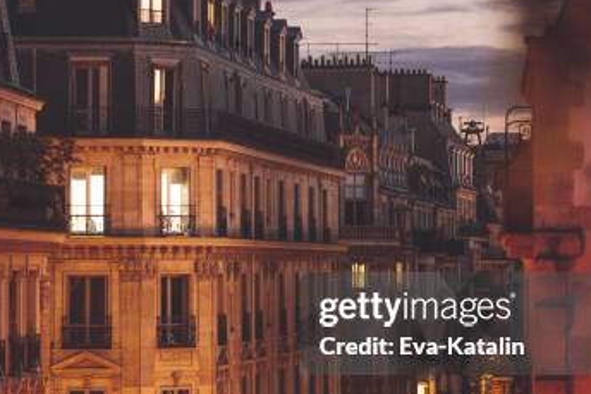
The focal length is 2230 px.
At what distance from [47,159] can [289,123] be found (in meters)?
31.1

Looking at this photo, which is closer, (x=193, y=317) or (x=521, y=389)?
(x=521, y=389)

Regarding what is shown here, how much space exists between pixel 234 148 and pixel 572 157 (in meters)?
34.1

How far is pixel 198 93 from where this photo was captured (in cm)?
6114

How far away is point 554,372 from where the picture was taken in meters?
33.1

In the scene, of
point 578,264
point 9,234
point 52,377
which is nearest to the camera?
point 578,264

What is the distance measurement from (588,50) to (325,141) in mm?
70761

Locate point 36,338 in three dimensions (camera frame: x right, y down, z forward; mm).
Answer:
(-5252, 2864, 45155)

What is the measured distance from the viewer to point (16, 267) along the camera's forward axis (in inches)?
1727

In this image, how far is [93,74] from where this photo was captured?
59.3m

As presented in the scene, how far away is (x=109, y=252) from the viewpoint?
58718 mm

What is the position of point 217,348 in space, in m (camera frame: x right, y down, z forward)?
(-2.14, 4.15, 61.17)

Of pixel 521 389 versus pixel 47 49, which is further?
pixel 47 49

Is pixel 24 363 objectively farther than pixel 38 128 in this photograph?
No

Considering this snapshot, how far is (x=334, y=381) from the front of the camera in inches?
3146

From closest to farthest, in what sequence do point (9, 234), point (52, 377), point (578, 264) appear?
1. point (578, 264)
2. point (9, 234)
3. point (52, 377)

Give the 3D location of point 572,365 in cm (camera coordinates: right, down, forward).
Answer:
(395, 240, 3199)

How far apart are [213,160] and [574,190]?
3277 centimetres

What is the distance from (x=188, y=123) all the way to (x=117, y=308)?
18.3 ft

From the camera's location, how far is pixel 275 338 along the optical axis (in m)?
69.4

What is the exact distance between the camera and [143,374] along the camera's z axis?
5874cm

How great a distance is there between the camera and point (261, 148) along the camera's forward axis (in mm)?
66209

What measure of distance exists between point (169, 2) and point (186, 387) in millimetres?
10516
